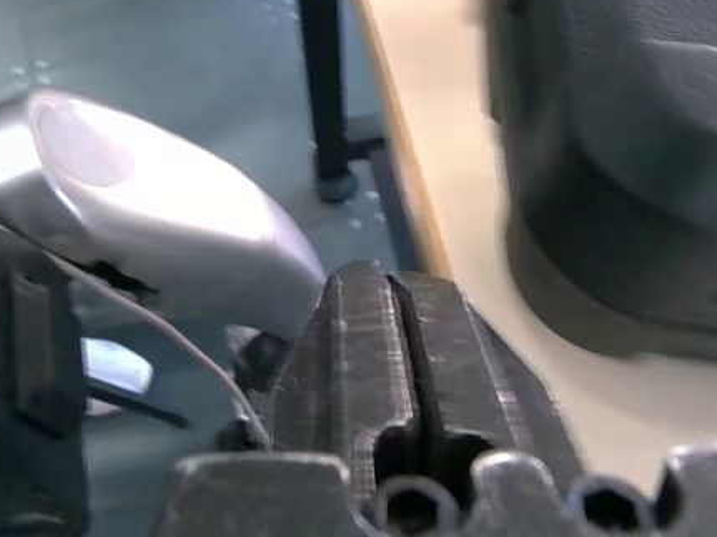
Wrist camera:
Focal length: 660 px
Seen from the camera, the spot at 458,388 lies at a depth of seven centimetres.
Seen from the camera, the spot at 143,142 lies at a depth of thirty-seven centimetres.
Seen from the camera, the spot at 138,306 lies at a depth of forty centimetres.
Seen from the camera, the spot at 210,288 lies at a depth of forty-two centimetres.
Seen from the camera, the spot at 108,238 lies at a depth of thirty-four centimetres.
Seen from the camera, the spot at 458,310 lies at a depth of eight centimetres.
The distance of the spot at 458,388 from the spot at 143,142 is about thirty-five centimetres.
